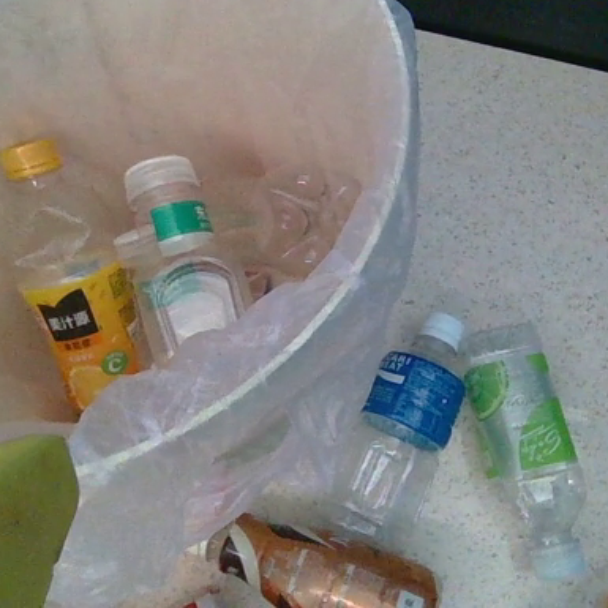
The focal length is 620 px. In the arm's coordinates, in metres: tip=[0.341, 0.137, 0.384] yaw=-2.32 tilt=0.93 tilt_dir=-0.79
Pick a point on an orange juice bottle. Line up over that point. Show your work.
Orange juice bottle: at (73, 280)
Going straight down, the gripper lands at: (351, 529)
Gap right in the image ≈ -0.164 m
Gap up in the image ≈ 0.130 m
Image right, in the arm's axes = (cos(yaw), sin(yaw)) = (cos(-2.32), sin(-2.32)) = (-0.681, -0.732)
Image up, in the arm's axes = (-sin(yaw), cos(yaw)) = (0.732, -0.681)
Move = gap right * image right + gap up * image up = -0.164 * (-0.681, -0.732) + 0.130 * (0.732, -0.681) = (0.207, 0.032) m
New position = tip + move = (0.341, 0.137) + (0.207, 0.032) = (0.548, 0.169) m
Distance to move = sqrt(0.207^2 + 0.032^2) = 0.209 m
Lined up to begin with (within 0.02 m)? 0.209 >= 0.02, so no
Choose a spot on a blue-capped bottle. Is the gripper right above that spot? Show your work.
Blue-capped bottle: at (400, 438)
Going straight down, the gripper lands at: (351, 529)
Gap right in the image ≈ 0.031 m
Gap up in the image ≈ 0.053 m
Image right, in the arm's axes = (cos(yaw), sin(yaw)) = (cos(-2.32), sin(-2.32)) = (-0.681, -0.732)
Image up, in the arm's axes = (-sin(yaw), cos(yaw)) = (0.732, -0.681)
Move = gap right * image right + gap up * image up = 0.031 * (-0.681, -0.732) + 0.053 * (0.732, -0.681) = (0.018, -0.059) m
New position = tip + move = (0.341, 0.137) + (0.018, -0.059) = (0.359, 0.078) m
Distance to move = sqrt(0.018^2 + (-0.059)^2) = 0.062 m
Lined up (within 0.02 m)? 0.062 >= 0.02, so no
